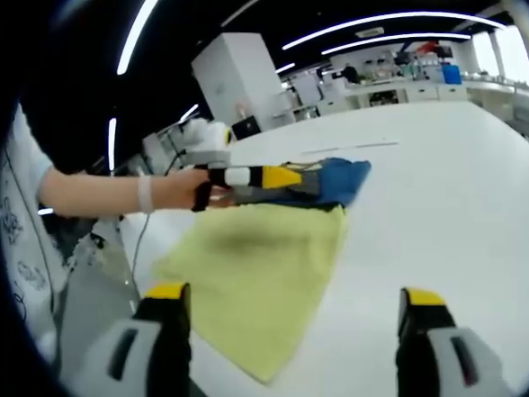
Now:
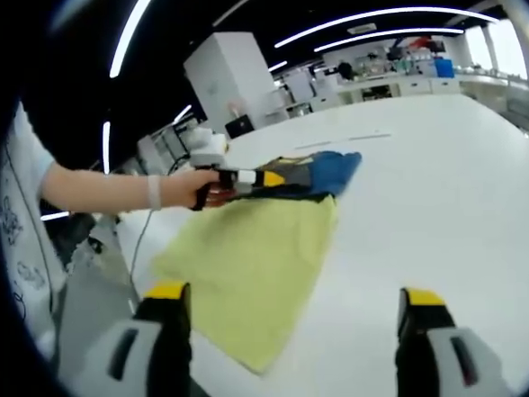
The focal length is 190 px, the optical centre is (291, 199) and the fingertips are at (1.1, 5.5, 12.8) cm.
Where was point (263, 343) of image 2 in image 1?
[268, 351]
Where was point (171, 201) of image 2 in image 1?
[162, 202]
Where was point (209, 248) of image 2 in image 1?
[213, 253]
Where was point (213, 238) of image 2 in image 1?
[218, 242]
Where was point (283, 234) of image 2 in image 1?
[292, 242]
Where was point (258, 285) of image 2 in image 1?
[264, 293]
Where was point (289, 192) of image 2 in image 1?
[297, 199]
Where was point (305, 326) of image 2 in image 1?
[313, 334]
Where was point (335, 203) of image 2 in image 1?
[344, 213]
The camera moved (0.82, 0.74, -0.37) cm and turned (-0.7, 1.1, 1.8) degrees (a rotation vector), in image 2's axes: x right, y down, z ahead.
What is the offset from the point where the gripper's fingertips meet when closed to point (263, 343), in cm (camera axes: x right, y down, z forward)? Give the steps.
Same point in image 1: (268, 351)
Lens distortion: too large to triangulate
Depth ≈ 14.3 cm
Right of the camera ≈ -2.8 cm
Down from the camera ≈ 13.9 cm
Offset = (right, down, depth) - fingertips = (-2.8, 13.9, 14.3) - (1.1, 5.5, 12.8) = (-3.9, 8.4, 1.5) cm
If I closed now, would that point be between the fingertips? no
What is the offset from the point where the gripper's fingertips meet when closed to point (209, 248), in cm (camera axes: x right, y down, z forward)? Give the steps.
Same point in image 1: (213, 253)
Lens distortion: small
Corrected for the turn = (213, 253) rotated by (0.7, -1.1, -1.8) degrees = (211, 253)
Disparity in y = 253 - 248 = 5 px, too small to triangulate
Depth ≈ 30.6 cm
Right of the camera ≈ -14.7 cm
Down from the camera ≈ 8.9 cm
Offset = (right, down, depth) - fingertips = (-14.7, 8.9, 30.6) - (1.1, 5.5, 12.8) = (-15.8, 3.4, 17.8) cm
If I closed now, would that point be between the fingertips? no
